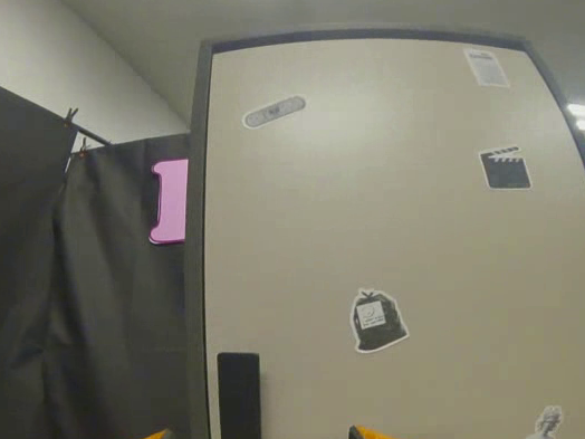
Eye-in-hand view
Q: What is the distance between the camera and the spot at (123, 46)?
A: Approximately 2.11 m.
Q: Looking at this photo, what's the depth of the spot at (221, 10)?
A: Roughly 1.93 m from the viewpoint.
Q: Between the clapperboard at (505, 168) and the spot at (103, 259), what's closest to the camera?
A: Should be the clapperboard at (505, 168).
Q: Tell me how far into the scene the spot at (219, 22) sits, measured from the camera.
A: That's 2.04 m.
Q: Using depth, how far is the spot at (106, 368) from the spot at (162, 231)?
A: 0.53 m
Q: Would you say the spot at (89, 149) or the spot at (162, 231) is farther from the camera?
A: The spot at (89, 149) is the farther one.
